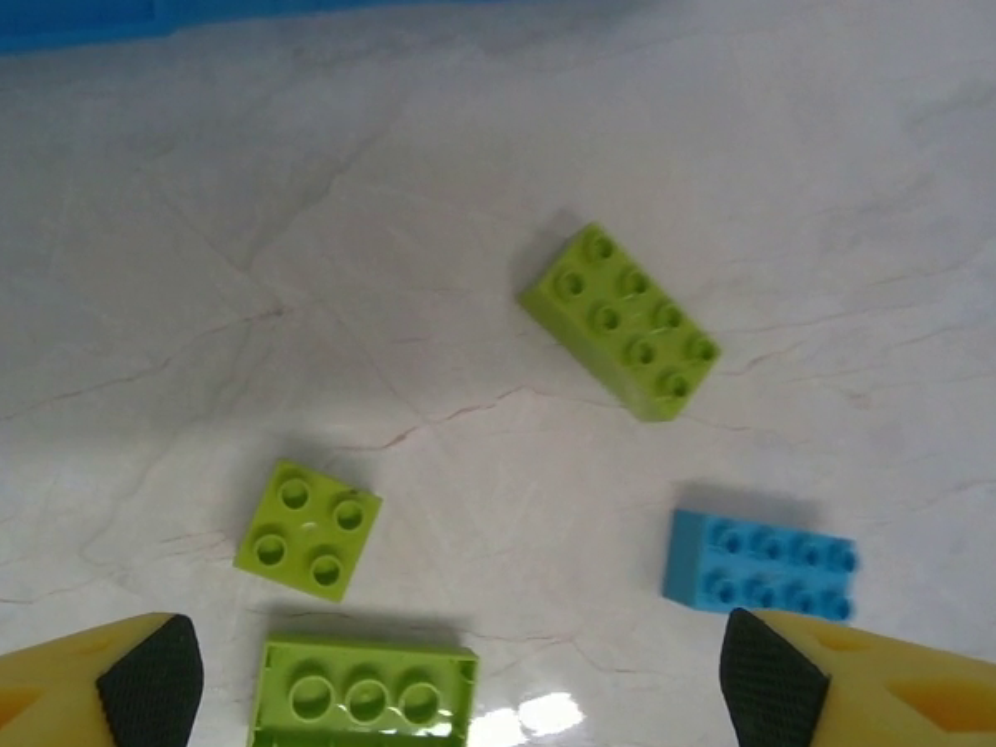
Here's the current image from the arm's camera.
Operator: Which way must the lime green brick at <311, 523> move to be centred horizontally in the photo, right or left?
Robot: Right.
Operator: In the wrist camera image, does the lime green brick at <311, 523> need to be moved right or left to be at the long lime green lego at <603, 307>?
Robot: Right.
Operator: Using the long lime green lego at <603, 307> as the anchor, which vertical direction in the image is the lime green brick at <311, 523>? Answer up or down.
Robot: Down.
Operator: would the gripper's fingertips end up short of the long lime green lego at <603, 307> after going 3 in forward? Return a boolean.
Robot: True
